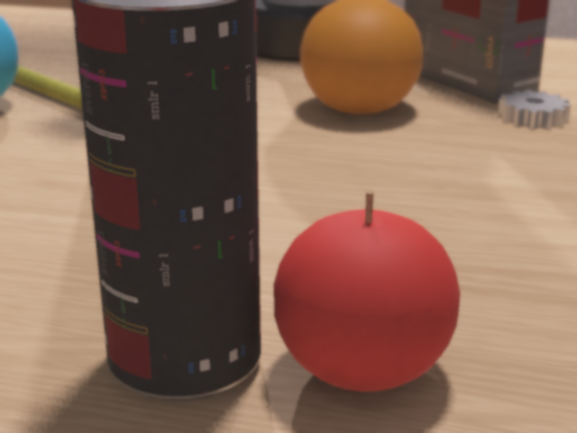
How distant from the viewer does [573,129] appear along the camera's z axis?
1.773 ft

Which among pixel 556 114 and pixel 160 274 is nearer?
pixel 160 274

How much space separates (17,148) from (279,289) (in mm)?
263

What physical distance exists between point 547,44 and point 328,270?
0.474m

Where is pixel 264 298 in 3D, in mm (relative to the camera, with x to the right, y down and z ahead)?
(-9, 32, 370)

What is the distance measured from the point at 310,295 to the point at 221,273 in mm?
28

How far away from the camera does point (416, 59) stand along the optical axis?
539 mm

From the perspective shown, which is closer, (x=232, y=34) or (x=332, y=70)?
(x=232, y=34)

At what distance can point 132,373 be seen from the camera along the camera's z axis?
1.003ft

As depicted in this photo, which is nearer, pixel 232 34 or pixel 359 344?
pixel 232 34

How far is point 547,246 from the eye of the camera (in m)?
0.409

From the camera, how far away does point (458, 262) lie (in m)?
0.397

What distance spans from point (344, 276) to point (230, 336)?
4.4 centimetres

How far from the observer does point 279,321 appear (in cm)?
30.4

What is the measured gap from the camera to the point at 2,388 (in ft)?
1.040

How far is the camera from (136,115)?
264 mm

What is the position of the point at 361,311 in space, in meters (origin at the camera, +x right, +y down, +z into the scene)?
(0.022, 0.028, 0.283)

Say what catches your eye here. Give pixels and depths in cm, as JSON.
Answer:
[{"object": "gear", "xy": [534, 109], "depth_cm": 53.9}]
